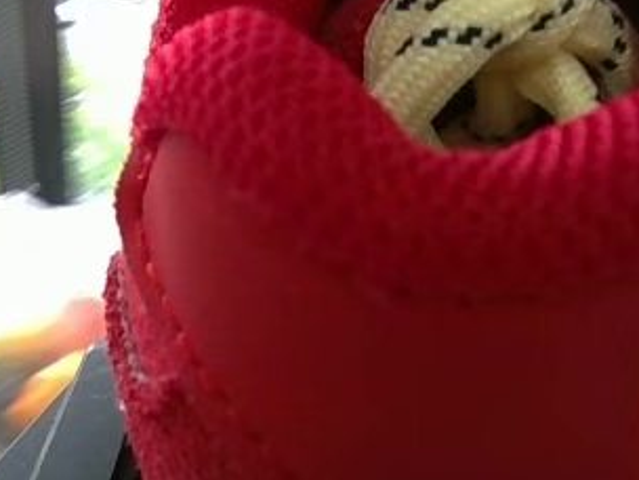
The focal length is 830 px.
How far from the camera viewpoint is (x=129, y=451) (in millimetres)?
71

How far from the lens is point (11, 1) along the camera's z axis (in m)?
0.732

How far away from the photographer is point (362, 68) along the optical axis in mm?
69

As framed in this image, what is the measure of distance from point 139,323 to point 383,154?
0.022 m

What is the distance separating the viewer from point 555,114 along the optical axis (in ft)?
0.215

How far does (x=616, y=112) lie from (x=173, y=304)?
0.106 ft

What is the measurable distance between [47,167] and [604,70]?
780 millimetres

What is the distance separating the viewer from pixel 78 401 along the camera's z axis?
3.02 inches

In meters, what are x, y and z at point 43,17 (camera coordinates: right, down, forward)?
(-0.238, -0.192, 0.739)

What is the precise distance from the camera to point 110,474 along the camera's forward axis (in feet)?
0.224

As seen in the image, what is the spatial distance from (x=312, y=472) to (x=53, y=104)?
0.767 metres

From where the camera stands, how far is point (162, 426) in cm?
6.0

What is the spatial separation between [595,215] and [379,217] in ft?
0.044

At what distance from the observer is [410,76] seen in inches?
2.54

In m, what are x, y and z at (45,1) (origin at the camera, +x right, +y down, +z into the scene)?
(-0.235, -0.205, 0.736)

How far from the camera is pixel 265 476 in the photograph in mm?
56

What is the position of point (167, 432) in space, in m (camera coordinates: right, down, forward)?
(-0.011, 0.014, 0.060)

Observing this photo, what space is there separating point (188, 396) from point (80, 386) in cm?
2.5
